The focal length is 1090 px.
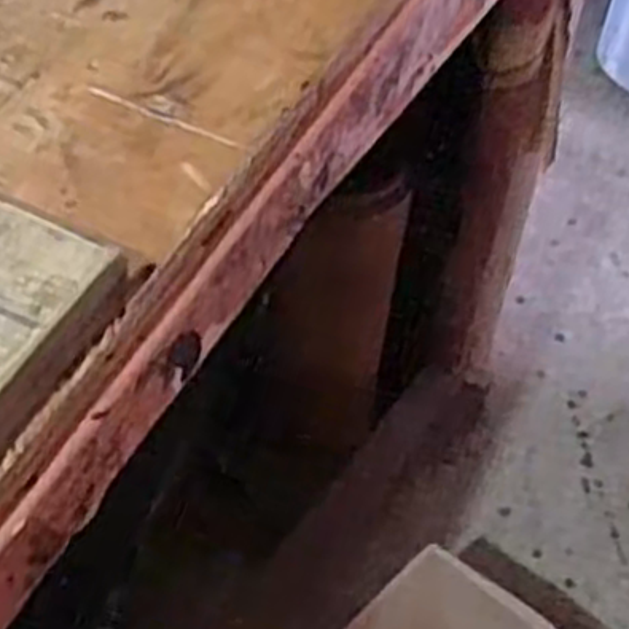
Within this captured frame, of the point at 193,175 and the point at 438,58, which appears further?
the point at 438,58

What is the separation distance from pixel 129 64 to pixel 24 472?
0.170 meters

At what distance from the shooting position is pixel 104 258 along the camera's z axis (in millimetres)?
307

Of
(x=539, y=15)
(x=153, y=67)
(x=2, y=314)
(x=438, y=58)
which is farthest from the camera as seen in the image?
(x=539, y=15)

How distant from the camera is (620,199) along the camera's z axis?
152.3 centimetres

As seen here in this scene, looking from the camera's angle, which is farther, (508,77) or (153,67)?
(508,77)

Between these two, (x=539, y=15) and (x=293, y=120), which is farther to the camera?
(x=539, y=15)

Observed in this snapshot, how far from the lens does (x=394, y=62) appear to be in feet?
1.503

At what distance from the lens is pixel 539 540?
117.5cm

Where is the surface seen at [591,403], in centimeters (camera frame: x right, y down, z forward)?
(32.1, 10.3, 128.7)

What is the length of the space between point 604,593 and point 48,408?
0.954 metres

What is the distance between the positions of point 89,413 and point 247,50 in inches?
6.30

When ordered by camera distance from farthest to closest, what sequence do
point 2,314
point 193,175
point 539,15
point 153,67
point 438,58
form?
1. point 539,15
2. point 438,58
3. point 153,67
4. point 193,175
5. point 2,314

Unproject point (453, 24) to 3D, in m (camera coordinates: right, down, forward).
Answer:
(0.067, -0.141, 0.530)

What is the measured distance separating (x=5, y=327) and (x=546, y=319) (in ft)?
3.762

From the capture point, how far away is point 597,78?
5.522ft

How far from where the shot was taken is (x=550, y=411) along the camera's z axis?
4.184 feet

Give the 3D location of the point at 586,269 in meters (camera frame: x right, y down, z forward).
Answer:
(0.354, -0.059, 1.434)

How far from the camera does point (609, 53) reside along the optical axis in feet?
5.446

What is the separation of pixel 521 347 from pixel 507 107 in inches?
19.92

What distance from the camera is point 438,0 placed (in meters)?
0.492

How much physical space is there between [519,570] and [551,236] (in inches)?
19.41

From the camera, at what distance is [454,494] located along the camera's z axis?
1189 millimetres
